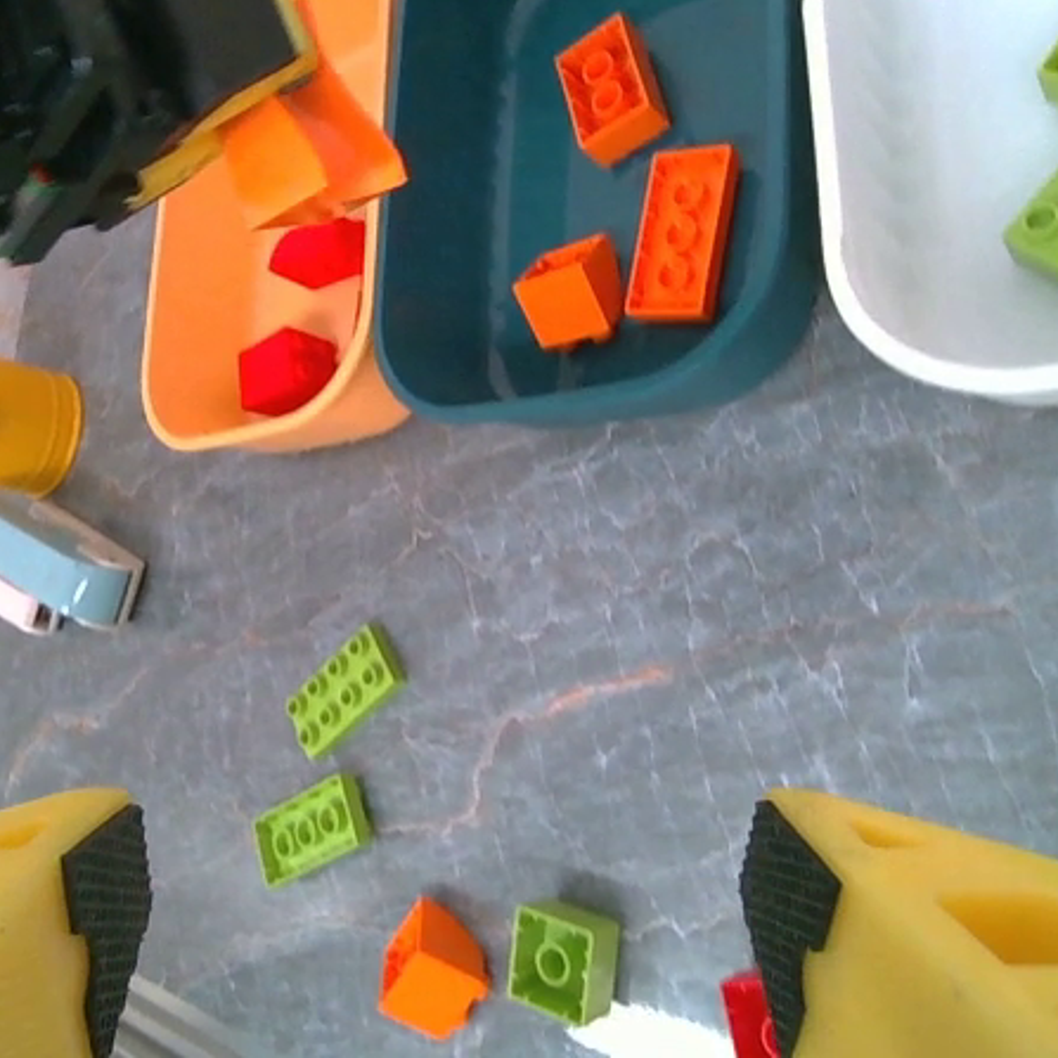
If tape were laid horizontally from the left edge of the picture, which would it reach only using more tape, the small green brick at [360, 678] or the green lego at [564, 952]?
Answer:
the green lego
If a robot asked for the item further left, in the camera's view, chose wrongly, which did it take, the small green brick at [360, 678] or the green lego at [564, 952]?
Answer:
the green lego
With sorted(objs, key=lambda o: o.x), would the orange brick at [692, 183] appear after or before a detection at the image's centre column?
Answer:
after
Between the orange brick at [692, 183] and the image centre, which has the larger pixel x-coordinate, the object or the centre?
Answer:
the object
